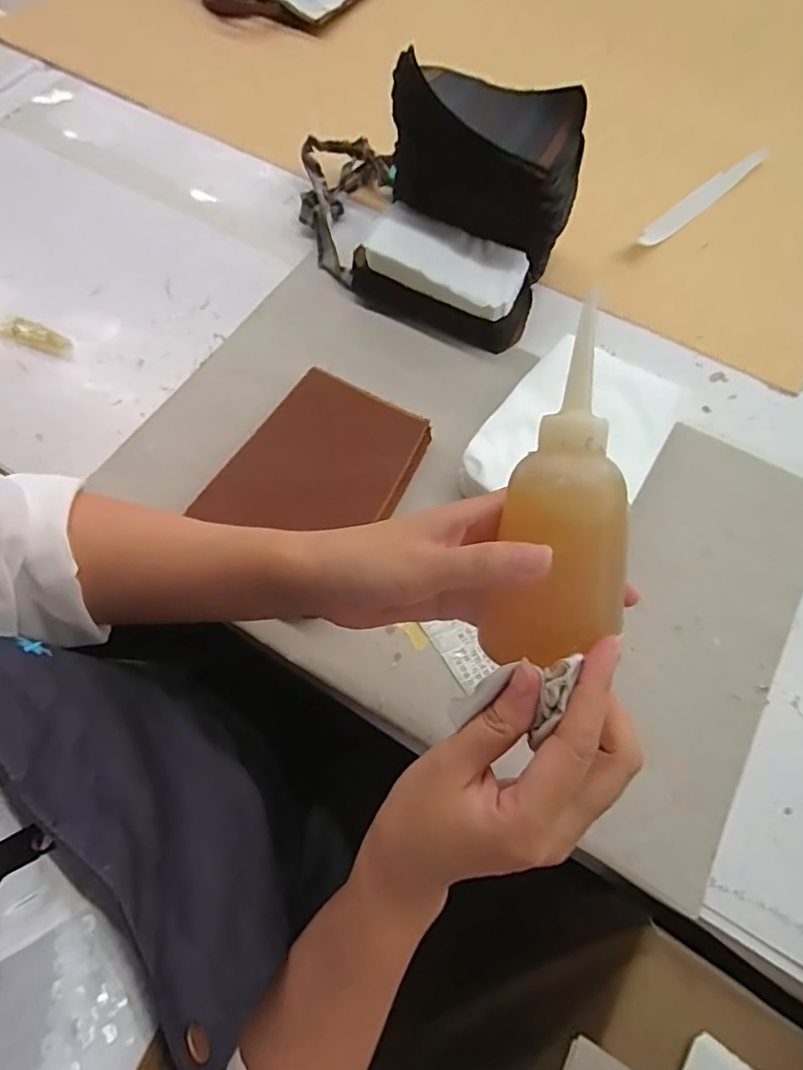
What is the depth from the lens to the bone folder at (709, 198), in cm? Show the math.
Edge pixels: (638, 246), (765, 149)
Physical size across the view ≈ 18.2 cm
Size in the image = √((765 - 638)² + (246 - 149)²) = 160 px
Focal length ≈ 570 px
Depth = focal length · physical size / size in the image = 570 · 18.2 / 160 = 64.8 cm
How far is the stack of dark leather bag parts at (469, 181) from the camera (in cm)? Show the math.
Edge pixels: (554, 88), (492, 354)
Physical size across the view ≈ 25.5 cm
Size in the image = √((554 - 492)² + (354 - 88)²) = 273 px
Depth = focal length · physical size / size in the image = 570 · 25.5 / 273 = 53.2 cm
